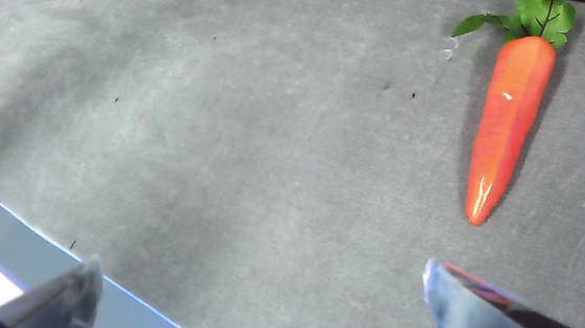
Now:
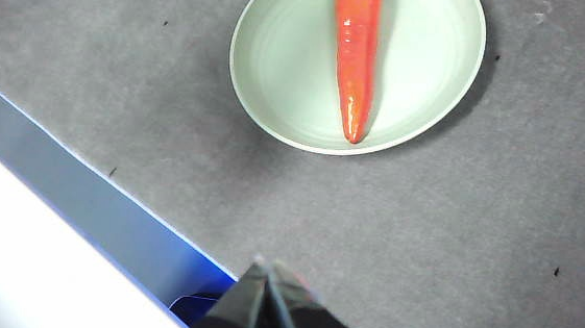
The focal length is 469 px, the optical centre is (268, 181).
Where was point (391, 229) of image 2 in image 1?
[331, 269]
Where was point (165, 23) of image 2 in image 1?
[116, 100]
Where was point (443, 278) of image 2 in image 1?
[383, 311]
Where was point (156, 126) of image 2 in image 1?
[111, 196]
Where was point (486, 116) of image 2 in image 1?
[408, 149]
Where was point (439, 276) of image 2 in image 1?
[379, 310]
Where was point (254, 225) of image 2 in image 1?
[205, 280]
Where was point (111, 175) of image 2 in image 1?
[71, 248]
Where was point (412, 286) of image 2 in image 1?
[355, 323]
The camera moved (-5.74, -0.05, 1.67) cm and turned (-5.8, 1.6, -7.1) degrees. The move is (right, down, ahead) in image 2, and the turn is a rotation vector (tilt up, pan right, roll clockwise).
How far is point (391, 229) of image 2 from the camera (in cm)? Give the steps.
Match in image 1: (331, 269)
Lens distortion: small
Corrected for the turn = (331, 269) rotated by (5.8, -1.6, 7.1) degrees = (309, 227)
Disparity in x = 309 - 391 = -82 px
Pixels from centre = 309 - 268 = 41 px
Depth = (focal length · move right - pixels from centre · move ahead) / disparity = (469 · (-5.74) - 41 · 1.67) / (-82) = (-2692.06 - 68.47) / (-82) = -2760.53 / (-82) = 33.7 cm
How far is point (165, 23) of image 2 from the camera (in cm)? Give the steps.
Match in image 1: (116, 100)
Lens distortion: small
Corrected for the turn = (116, 100) rotated by (5.8, -1.6, 7.1) degrees = (112, 29)
Disparity in x = 112 - 165 = -53 px
Pixels from centre = 112 - 268 = -156 px
Depth = (focal length · move right - pixels from centre · move ahead) / disparity = (469 · (-5.74) - (-156) · 1.67) / (-53) = (-2692.06 - (-260.52)) / (-53) = -2431.54 / (-53) = 45.9 cm
